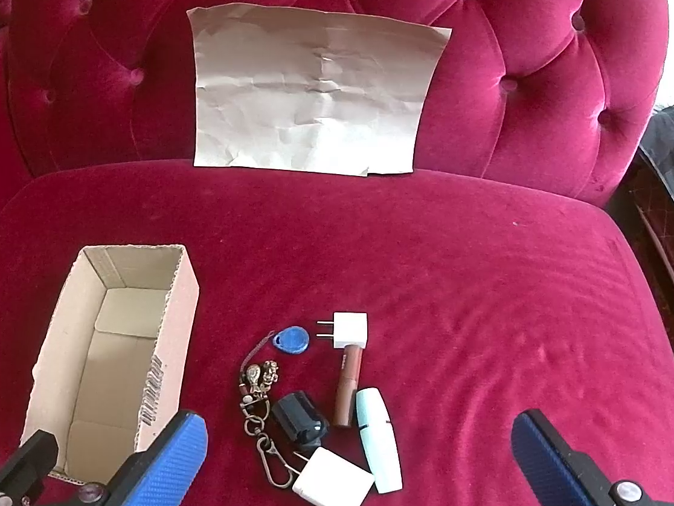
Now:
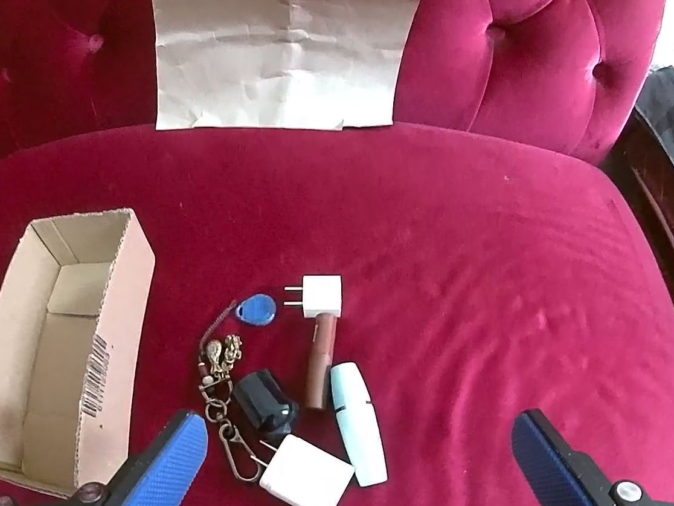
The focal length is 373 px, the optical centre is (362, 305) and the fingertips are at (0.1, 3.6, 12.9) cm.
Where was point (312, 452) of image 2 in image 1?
[338, 463]
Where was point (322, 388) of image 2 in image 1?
[348, 409]
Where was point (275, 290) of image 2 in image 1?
[308, 323]
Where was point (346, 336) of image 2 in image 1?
[370, 364]
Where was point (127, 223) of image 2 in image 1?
[180, 258]
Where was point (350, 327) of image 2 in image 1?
[374, 357]
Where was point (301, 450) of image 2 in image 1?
[329, 461]
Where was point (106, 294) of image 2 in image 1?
[163, 320]
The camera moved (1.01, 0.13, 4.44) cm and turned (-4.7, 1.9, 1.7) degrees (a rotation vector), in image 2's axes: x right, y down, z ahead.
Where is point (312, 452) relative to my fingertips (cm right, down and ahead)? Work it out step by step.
Same point in image 1: (338, 463)
Lens distortion: too large to triangulate
Estimated depth ≈ 22.8 cm
Right of the camera ≈ -3.2 cm
Down from the camera ≈ 9.6 cm
Offset = (right, down, depth) - fingertips = (-3.2, 9.6, 22.8) - (0.1, 3.6, 12.9) = (-3.3, 6.0, 9.9) cm
Between the fingers? no
